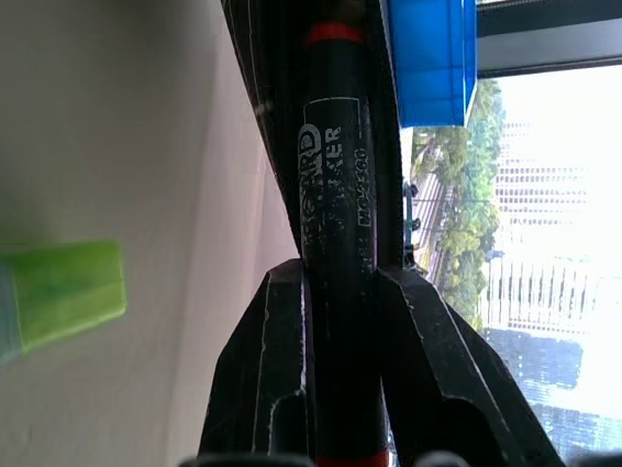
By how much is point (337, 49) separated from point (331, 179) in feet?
0.097

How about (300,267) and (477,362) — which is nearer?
(477,362)

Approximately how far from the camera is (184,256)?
169 mm

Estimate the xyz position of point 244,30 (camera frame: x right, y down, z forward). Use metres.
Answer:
(-0.016, -0.049, 0.104)

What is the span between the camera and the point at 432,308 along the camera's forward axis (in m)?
0.072

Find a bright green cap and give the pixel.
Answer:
[67, 290]

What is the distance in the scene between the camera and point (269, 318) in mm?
71

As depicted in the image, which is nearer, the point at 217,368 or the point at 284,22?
the point at 217,368

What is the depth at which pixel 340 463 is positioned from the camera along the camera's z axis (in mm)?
86

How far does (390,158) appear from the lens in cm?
10.2

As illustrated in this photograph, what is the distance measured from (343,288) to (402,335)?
1.8cm

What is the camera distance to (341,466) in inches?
3.39

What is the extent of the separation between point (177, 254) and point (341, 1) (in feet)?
0.351

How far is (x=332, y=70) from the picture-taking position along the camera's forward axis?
0.094 m

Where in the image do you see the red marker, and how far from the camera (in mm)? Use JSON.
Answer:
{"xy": [334, 173], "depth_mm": 92}

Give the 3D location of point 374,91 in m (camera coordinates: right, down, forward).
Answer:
(0.015, -0.033, 0.101)

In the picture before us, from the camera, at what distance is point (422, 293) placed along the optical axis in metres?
0.078

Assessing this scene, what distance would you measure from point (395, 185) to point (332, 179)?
0.057ft
